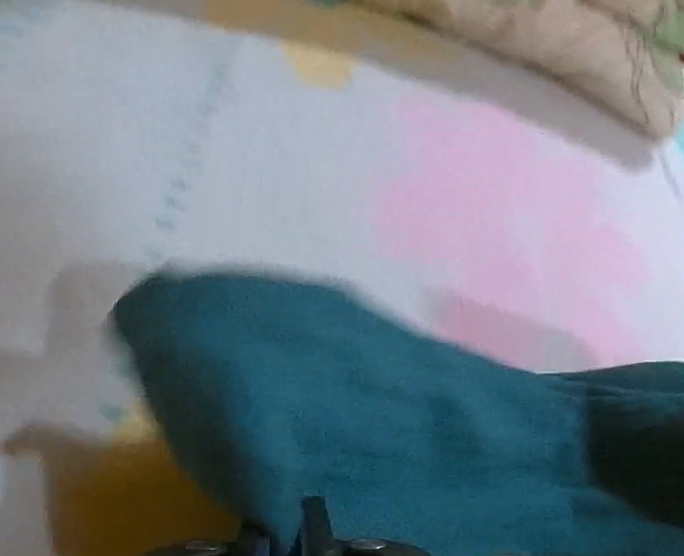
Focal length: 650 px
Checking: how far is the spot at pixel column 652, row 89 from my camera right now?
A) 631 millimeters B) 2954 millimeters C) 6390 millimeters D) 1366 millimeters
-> A) 631 millimeters
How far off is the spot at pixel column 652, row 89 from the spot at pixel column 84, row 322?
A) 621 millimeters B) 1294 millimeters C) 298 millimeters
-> A) 621 millimeters
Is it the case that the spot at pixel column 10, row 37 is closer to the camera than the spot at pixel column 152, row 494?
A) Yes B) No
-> B) No
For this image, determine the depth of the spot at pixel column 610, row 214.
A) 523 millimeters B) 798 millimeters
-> A) 523 millimeters
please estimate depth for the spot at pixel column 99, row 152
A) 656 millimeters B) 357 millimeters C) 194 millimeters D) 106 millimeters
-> B) 357 millimeters
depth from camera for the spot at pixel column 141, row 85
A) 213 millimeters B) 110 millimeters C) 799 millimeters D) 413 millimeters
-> D) 413 millimeters
